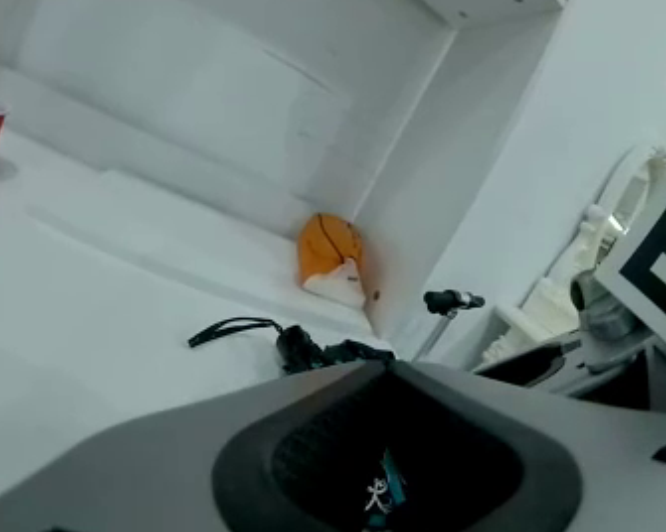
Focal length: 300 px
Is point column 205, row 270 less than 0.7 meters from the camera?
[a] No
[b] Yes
[b] Yes

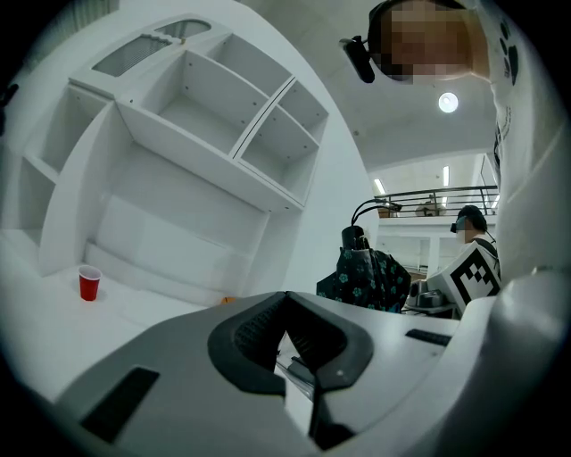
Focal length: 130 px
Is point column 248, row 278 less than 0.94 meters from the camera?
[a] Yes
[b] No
[a] Yes

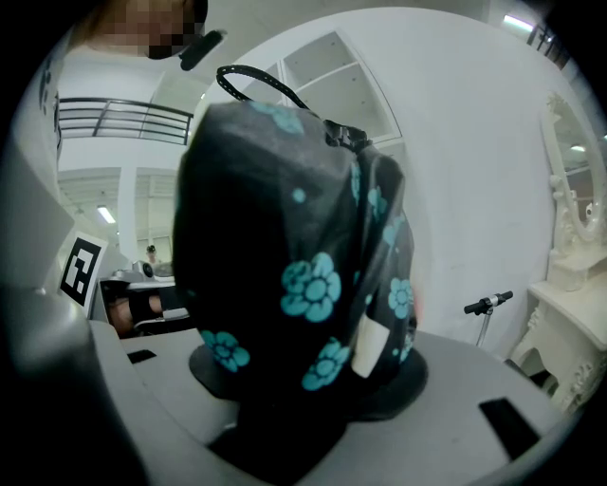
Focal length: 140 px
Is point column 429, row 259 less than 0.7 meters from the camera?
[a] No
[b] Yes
[b] Yes

